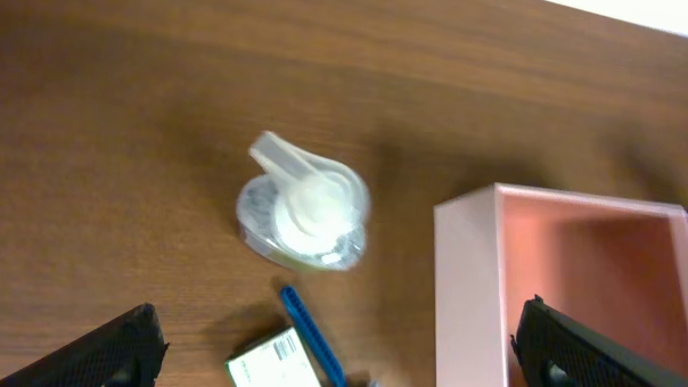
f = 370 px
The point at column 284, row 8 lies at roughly 369 millimetres from the camera.
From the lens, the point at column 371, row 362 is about 311 millimetres away.
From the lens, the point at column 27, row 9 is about 307 millimetres away.
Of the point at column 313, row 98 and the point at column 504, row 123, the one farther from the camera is the point at column 504, row 123.
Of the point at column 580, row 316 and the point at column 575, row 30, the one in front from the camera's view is the point at column 580, row 316.
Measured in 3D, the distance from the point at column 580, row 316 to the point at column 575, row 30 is 356 millimetres.
